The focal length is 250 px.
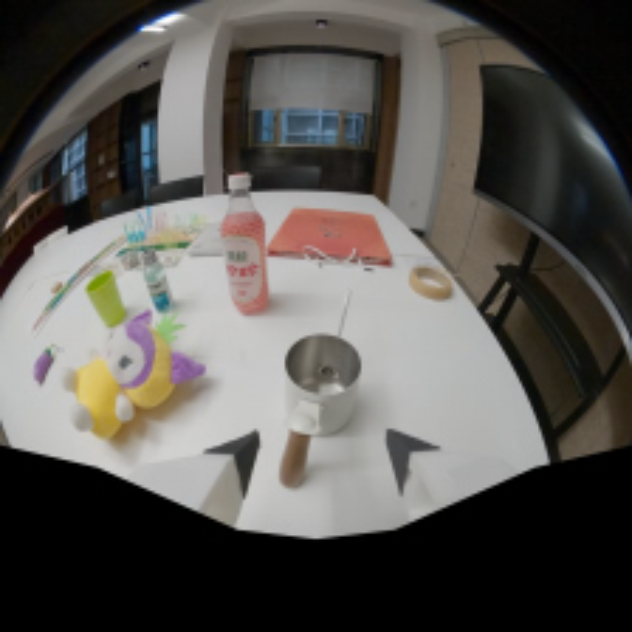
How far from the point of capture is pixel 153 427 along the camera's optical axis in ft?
0.762

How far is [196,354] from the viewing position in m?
0.329

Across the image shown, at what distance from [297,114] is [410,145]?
2441 millimetres

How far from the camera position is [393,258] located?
1.938 ft

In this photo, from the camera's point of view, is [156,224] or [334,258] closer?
[334,258]

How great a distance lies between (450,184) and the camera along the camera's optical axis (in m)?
1.994

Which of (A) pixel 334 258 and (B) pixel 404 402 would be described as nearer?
(B) pixel 404 402

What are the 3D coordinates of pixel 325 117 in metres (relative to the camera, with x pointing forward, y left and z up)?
(3.310, -0.175, 3.611)

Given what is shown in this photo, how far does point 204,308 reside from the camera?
1.346 ft

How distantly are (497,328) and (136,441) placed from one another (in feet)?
5.479

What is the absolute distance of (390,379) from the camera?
12.41 inches

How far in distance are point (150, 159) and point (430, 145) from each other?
4971mm

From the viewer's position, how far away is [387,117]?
2883 mm

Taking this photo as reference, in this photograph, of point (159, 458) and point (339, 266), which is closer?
point (159, 458)

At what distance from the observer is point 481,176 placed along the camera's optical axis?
1.071m

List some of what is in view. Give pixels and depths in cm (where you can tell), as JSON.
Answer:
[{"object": "thin white cable", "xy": [348, 300]}, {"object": "orange mat", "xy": [331, 232], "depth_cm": 66.6}, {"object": "white table", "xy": [466, 354], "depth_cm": 35.3}, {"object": "yellow plush toy", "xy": [119, 382], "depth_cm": 20.8}, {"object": "kettle", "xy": [323, 382], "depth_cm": 29.3}, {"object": "green cup", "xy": [105, 297], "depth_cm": 32.2}]

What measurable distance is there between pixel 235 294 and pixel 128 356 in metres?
0.193

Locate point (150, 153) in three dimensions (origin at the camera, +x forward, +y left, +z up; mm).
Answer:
(3220, 3361, 3343)
